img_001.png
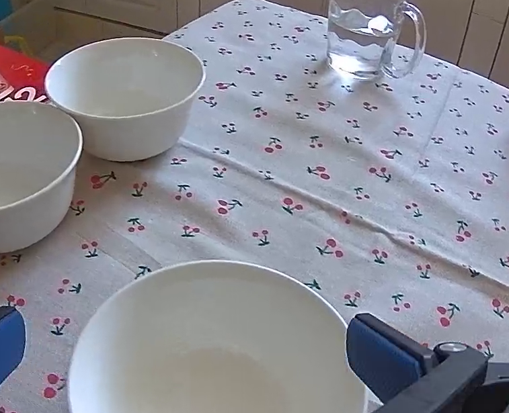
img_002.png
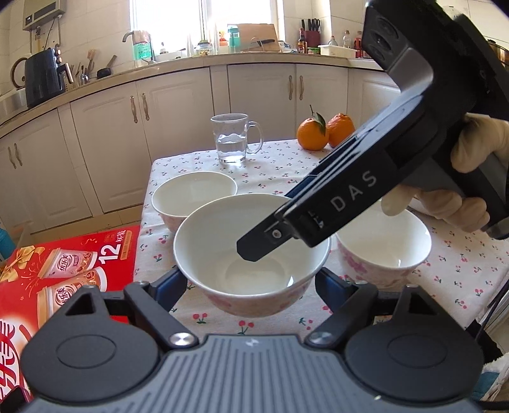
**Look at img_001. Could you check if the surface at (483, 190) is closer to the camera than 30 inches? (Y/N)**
Y.

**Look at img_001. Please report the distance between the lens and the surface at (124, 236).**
Around 11.6 inches.

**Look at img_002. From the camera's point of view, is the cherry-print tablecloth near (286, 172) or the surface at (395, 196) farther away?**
It's the cherry-print tablecloth near (286, 172).

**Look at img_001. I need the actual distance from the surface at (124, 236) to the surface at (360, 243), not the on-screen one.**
5.8 inches

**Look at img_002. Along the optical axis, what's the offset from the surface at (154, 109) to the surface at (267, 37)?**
The surface at (267, 37) is farther by 12.0 inches.

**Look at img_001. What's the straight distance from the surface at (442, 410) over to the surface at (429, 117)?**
Roughly 15.5 inches in a straight line.

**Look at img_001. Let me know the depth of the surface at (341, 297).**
It's 10.9 inches away.

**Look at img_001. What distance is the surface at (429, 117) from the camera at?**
16.7 inches.

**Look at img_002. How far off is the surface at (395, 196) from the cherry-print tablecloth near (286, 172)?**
Straight line: 13.7 inches.

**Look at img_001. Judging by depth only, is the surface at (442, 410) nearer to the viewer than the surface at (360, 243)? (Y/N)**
Y.

